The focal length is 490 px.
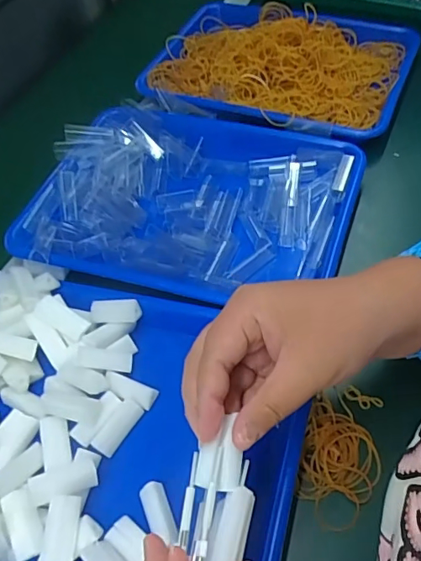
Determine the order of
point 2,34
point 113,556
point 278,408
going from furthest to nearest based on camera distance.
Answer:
1. point 2,34
2. point 113,556
3. point 278,408

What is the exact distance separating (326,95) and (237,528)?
20.58 inches

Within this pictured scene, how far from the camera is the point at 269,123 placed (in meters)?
0.581

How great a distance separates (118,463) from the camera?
15.02 inches

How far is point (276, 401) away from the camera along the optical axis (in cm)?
28.1

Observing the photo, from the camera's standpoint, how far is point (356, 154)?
53.1 centimetres

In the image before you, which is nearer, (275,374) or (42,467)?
(275,374)

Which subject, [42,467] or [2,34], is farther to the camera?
[2,34]

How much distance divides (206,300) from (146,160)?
212mm

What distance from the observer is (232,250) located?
0.497 m

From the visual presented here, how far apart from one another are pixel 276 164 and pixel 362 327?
315 millimetres

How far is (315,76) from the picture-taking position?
2.032 feet

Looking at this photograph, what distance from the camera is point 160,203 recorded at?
548mm

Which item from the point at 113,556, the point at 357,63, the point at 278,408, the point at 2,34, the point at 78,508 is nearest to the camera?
the point at 278,408

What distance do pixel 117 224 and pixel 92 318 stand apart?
111 mm

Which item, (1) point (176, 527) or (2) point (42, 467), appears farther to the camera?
(2) point (42, 467)

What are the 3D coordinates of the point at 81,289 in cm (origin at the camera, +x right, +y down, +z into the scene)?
(-11.7, 0.9, 46.5)

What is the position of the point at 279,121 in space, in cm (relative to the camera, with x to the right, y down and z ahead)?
(8.3, -18.8, 58.3)

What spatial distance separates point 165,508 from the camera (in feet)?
1.137

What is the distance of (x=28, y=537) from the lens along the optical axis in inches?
13.29

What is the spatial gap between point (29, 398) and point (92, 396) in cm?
5.4

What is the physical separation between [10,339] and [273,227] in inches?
10.58

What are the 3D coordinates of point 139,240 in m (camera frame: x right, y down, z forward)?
(-0.069, -0.039, 0.501)
